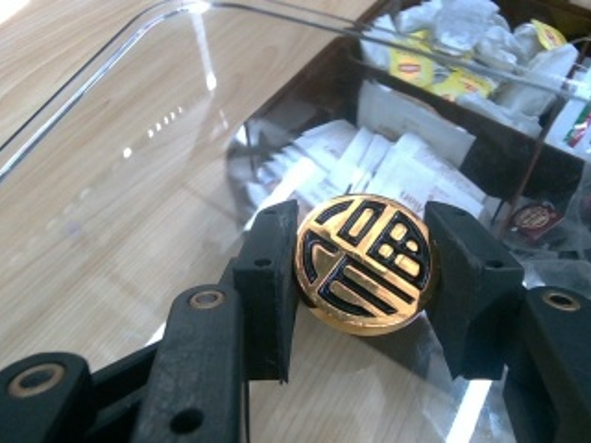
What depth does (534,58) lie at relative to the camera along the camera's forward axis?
0.248 meters

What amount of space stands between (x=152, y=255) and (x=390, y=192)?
135mm

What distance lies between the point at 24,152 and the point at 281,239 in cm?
25.8

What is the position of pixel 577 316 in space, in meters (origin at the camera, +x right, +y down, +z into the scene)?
(0.045, 0.015, 0.061)

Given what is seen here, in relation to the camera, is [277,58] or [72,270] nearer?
[72,270]

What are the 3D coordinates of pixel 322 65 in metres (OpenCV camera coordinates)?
(0.015, -0.087, 0.223)

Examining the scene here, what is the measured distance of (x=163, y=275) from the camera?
22.2 cm

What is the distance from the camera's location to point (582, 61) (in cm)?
26.2

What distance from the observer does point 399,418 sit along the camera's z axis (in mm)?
182

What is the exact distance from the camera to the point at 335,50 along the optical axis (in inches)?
8.99

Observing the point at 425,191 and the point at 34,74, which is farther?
the point at 34,74

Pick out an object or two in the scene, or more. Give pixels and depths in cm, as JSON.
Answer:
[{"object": "lid", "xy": [108, 185], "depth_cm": 25.6}]

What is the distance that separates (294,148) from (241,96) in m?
0.089

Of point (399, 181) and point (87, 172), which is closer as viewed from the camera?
point (399, 181)

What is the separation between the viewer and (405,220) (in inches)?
3.76

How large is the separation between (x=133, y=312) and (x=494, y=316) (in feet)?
0.612

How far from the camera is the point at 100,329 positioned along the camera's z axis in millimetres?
208

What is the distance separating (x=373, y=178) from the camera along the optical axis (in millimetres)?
206
